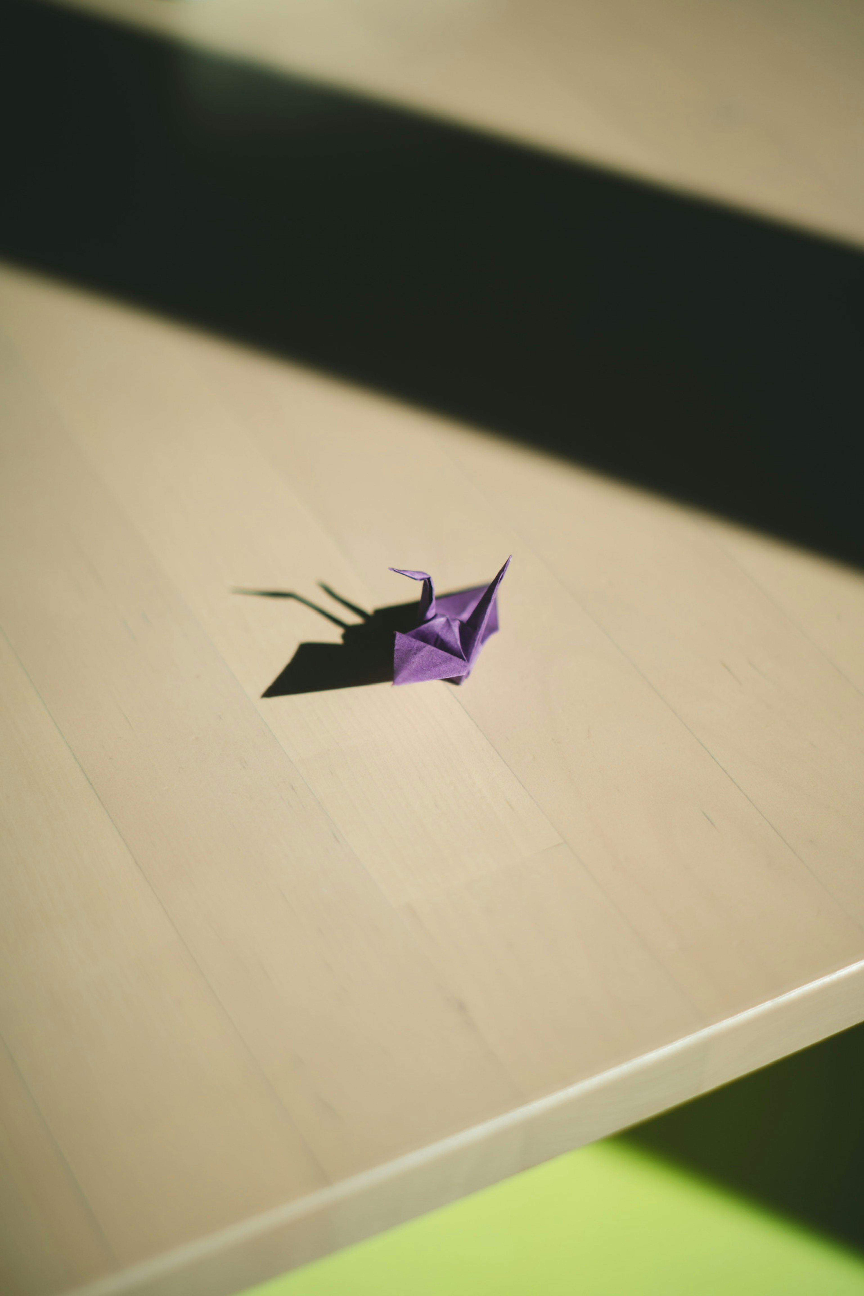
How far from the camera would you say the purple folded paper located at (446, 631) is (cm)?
44.4
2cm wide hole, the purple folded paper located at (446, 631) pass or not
no
